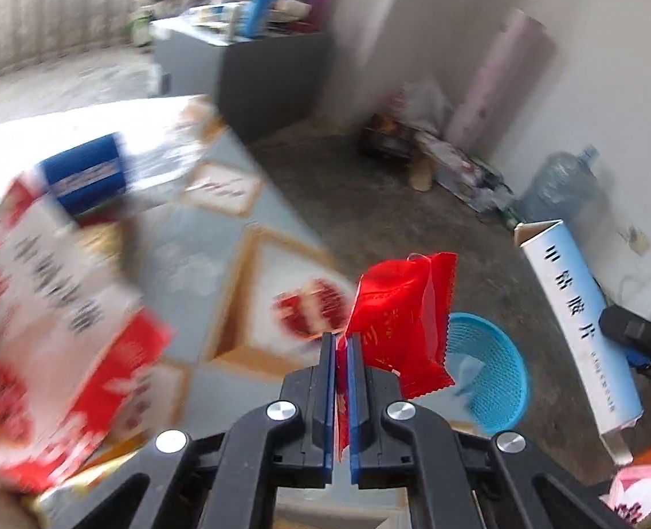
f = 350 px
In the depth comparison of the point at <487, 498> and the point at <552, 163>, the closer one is the point at <487, 498>.
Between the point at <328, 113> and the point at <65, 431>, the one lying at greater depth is the point at <328, 113>.
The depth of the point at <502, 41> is 107.8 centimeters.
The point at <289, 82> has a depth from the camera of 113.5 centimeters.
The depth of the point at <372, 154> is 132.3 centimeters.
